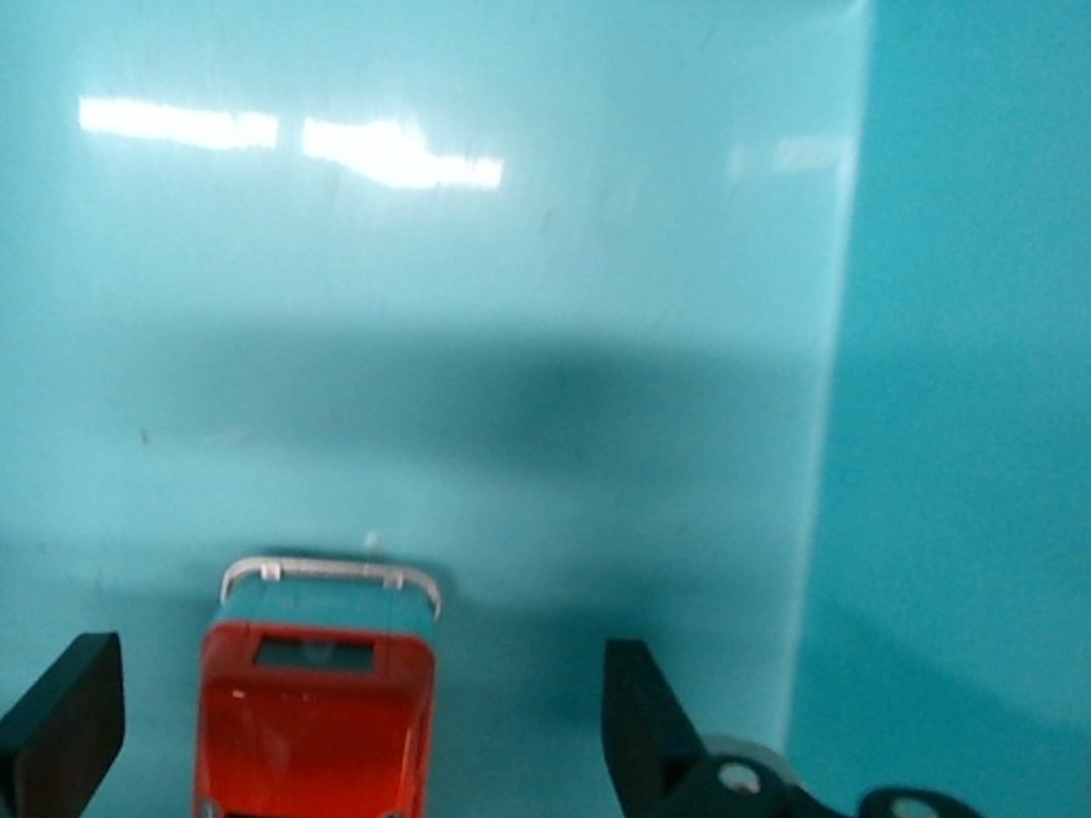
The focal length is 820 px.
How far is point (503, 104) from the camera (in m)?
0.19
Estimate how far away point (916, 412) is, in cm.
16.8
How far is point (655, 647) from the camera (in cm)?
20.0
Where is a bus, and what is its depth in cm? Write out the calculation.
Position in the image: (314, 723)
Edge pixels: (197, 708), (430, 722)
Size in the image = sqrt((430 - 197)**2 + (722 - 708)**2) = 233 px
Physical size ~ 4.4 cm
Distance from the camera = focal length * physical size / size in the image = 820 * 4.4 / 233 = 15.5 cm
